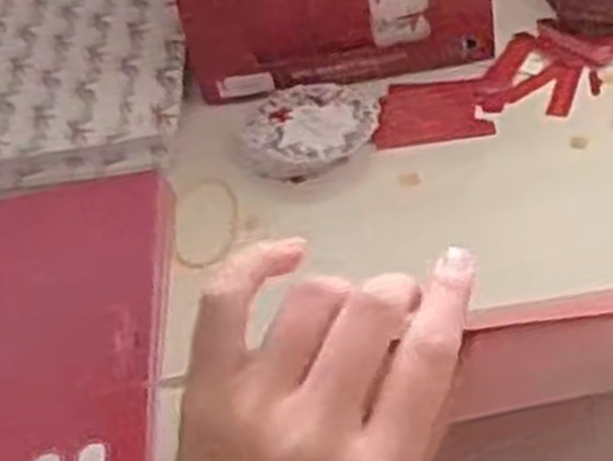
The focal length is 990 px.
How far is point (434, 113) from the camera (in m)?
0.64
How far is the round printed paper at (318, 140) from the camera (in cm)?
61.5
